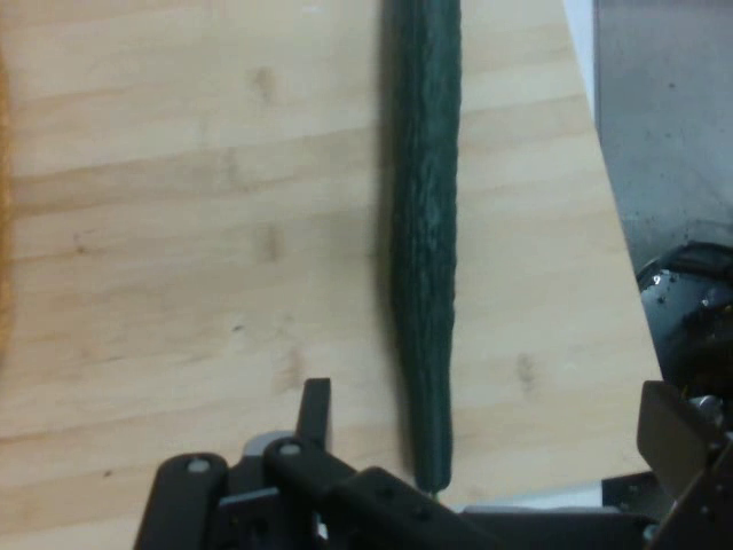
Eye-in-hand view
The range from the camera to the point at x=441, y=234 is 14 in.
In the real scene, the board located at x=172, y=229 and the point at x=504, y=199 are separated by 7 in, point to point.
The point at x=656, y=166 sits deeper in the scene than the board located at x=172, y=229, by 27 in.
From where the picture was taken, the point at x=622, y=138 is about 43 in away.
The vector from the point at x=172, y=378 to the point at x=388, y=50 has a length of 9 in.
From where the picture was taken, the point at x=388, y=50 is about 16 in away.
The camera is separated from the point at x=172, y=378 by 15 in.
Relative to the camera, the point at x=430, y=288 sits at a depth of 14 in.
